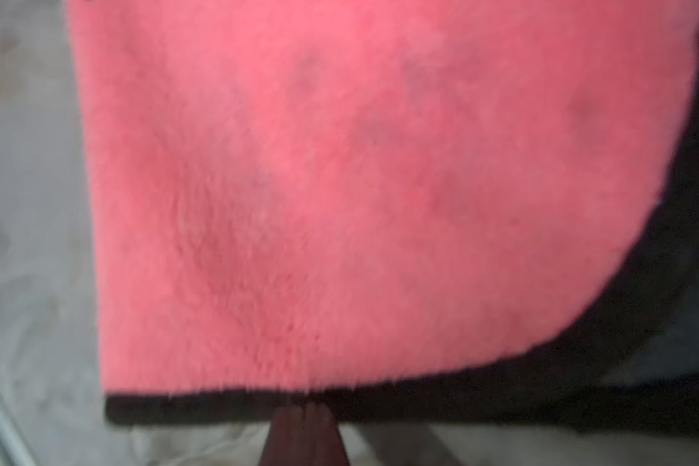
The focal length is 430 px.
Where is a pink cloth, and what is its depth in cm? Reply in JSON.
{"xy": [389, 2], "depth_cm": 9.4}
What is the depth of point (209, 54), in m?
0.12
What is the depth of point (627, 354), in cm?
7.8
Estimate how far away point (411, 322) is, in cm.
9.5
